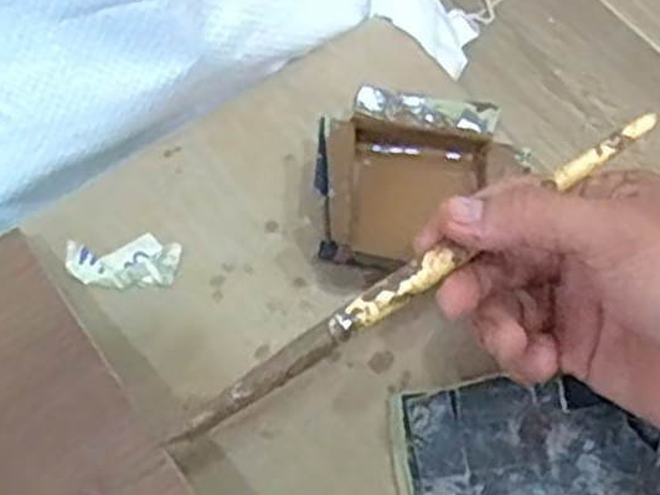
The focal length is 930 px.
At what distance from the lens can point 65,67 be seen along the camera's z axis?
36.9 cm

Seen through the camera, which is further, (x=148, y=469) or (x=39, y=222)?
(x=39, y=222)

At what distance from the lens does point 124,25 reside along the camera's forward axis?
0.361 metres

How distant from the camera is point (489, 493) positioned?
1.191 feet

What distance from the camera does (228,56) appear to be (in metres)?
0.396

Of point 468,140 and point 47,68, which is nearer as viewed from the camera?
point 47,68

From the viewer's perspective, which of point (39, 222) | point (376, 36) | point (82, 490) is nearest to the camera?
point (82, 490)

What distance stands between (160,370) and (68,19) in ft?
0.474

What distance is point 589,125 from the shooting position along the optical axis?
816 mm

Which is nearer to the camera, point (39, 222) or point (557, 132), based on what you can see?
point (39, 222)

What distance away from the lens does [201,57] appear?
15.17 inches

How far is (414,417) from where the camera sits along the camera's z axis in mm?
373

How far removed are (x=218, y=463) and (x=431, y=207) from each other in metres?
0.147

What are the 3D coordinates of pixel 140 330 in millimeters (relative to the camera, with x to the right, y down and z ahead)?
(-79, 35, 384)

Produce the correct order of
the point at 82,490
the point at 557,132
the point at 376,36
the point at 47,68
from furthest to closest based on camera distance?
the point at 557,132
the point at 376,36
the point at 47,68
the point at 82,490

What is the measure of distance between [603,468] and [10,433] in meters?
0.225

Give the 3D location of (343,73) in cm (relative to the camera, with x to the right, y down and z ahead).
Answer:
(0.6, -8.2, 43.8)

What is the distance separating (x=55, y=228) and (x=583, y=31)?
603 mm

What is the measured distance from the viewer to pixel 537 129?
808 mm

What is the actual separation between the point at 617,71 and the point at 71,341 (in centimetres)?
64.4

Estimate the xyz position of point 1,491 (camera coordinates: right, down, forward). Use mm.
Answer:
(-112, 83, 311)

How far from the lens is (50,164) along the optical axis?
0.402 metres

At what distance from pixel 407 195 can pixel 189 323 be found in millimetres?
113
